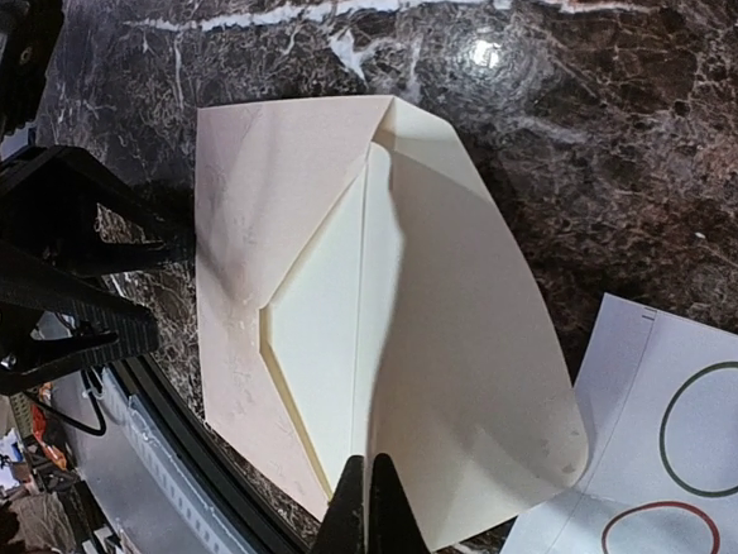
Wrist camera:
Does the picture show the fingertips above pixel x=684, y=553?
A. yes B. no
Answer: A
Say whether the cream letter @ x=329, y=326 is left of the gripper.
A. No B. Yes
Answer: B
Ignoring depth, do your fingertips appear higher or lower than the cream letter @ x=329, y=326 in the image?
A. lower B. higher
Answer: A
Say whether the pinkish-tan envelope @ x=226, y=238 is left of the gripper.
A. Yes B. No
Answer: A
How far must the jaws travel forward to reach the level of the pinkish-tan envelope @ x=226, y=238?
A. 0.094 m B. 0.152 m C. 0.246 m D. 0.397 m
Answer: A
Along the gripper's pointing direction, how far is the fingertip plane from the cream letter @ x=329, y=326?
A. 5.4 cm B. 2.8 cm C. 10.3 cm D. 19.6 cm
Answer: A
